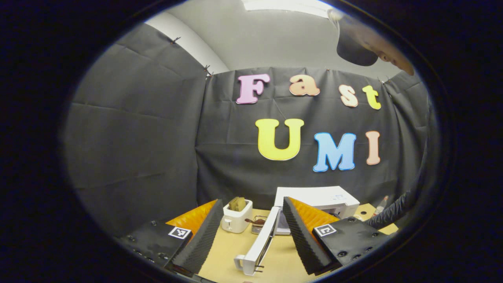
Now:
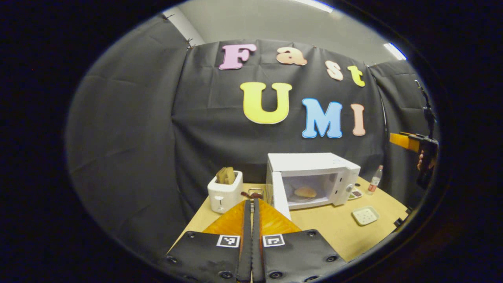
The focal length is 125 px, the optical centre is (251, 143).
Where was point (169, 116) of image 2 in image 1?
[193, 147]
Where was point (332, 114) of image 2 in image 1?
[344, 147]
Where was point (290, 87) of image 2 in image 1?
[302, 123]
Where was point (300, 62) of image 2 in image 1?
[313, 92]
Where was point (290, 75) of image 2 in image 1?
[303, 108]
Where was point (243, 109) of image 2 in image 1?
[258, 146]
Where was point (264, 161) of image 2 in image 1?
[275, 192]
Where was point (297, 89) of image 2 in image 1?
[310, 123]
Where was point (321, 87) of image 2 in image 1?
[334, 118]
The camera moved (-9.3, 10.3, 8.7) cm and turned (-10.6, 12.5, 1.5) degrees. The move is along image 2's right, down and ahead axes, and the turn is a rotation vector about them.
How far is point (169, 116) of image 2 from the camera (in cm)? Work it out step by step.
In image 1: (193, 147)
Lens distortion: too large to triangulate
Estimated depth ~ 72.5 cm
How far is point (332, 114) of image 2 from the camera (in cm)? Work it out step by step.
In image 1: (344, 147)
Lens distortion: too large to triangulate
Estimated depth ~ 78.8 cm
